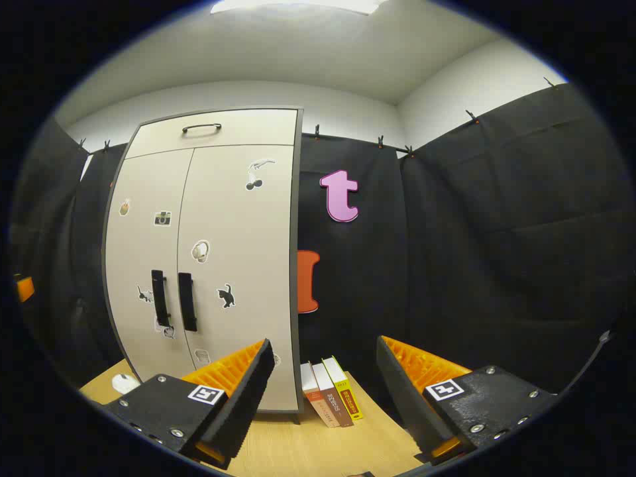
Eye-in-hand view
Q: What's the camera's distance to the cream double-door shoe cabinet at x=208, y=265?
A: Approximately 44.3 centimeters
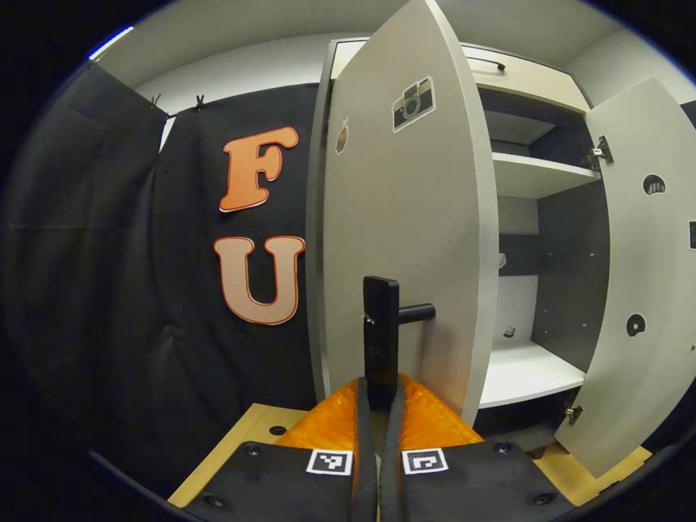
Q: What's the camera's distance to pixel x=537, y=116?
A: Approximately 16.3 centimeters
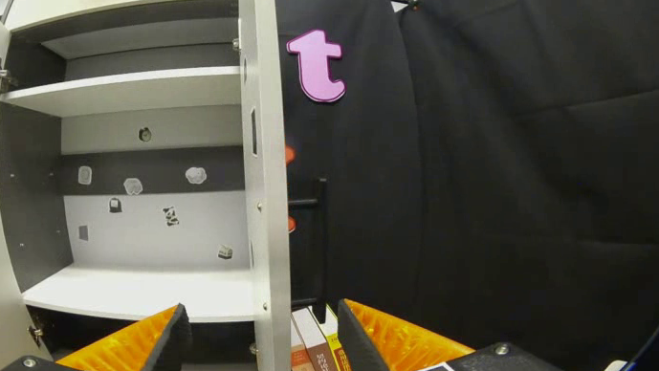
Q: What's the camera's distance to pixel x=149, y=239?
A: Approximately 74.4 centimeters
